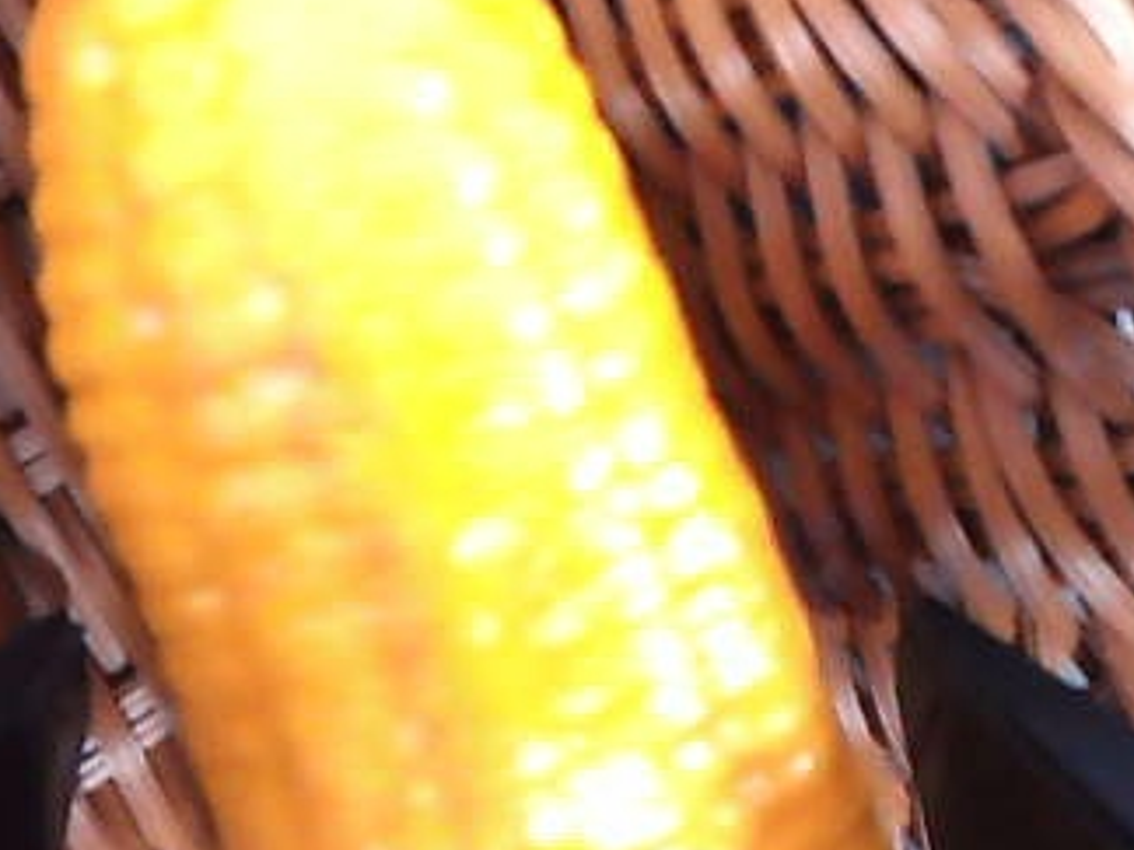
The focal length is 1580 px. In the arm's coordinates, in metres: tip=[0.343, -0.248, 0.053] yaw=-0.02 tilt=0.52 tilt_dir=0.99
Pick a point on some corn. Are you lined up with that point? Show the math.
Corn: at (442, 547)
Going straight down, the gripper lands at: (512, 649)
Offset right in the picture ~ -0.011 m
Offset up in the picture ~ 0.011 m
Picture right, in the arm's axes = (cos(yaw), sin(yaw)) = (cos(-0.02), sin(-0.02)) = (1.000, -0.020)
Picture up, in the arm's axes = (-sin(yaw), cos(yaw)) = (0.020, 1.000)
Move = offset right * picture right + offset up * picture up = -0.011 * (1.000, -0.020) + 0.011 * (0.020, 1.000) = (-0.011, 0.011) m
Target = tip + move = (0.343, -0.248) + (-0.011, 0.011) = (0.332, -0.237) m
Distance to move = sqrt((-0.011)**2 + 0.011**2) = 0.016 m
Lined up (within 0.02 m)? 0.016 < 0.02, so yes
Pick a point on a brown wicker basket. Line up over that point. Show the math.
Brown wicker basket: at (929, 57)
Going straight down, the gripper lands at: (512, 649)
Offset right in the picture ~ 0.023 m
Offset up in the picture ~ 0.043 m
Picture right, in the arm's axes = (cos(yaw), sin(yaw)) = (cos(-0.02), sin(-0.02)) = (1.000, -0.020)
Picture up, in the arm's axes = (-sin(yaw), cos(yaw)) = (0.020, 1.000)
Move = offset right * picture right + offset up * picture up = 0.023 * (1.000, -0.020) + 0.043 * (0.020, 1.000) = (0.024, 0.043) m
Target = tip + move = (0.343, -0.248) + (0.024, 0.043) = (0.367, -0.205) m
Distance to move = sqrt(0.024**2 + 0.043**2) = 0.049 m
Already lined up (within 0.02 m)? 0.049 >= 0.02, so no
